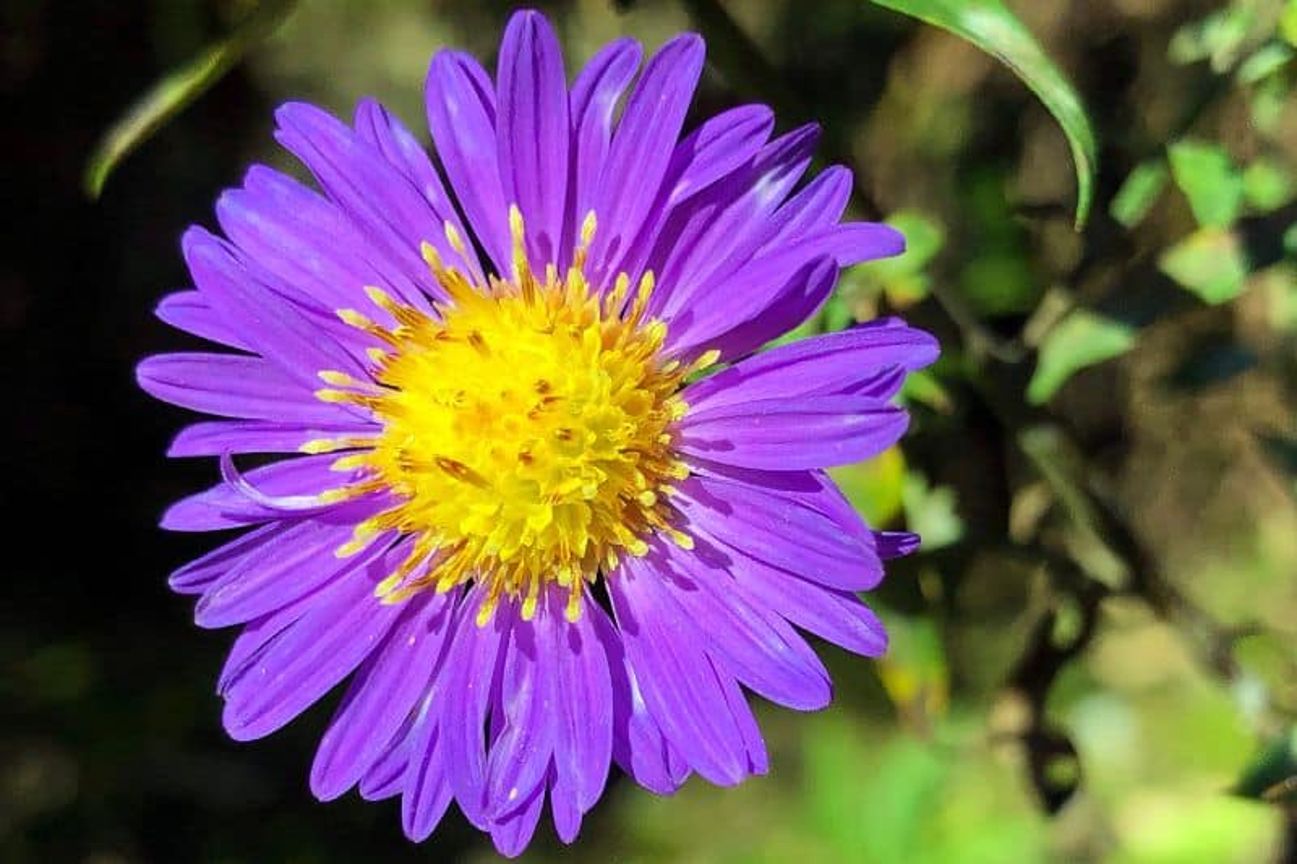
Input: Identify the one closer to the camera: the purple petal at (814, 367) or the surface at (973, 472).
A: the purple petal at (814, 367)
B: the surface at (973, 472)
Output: A
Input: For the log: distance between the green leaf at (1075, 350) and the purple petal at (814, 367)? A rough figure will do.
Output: 1 inch.
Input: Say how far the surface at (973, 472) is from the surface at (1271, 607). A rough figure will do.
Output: 2 inches.
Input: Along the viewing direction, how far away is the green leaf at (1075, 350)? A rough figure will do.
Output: 5 inches.
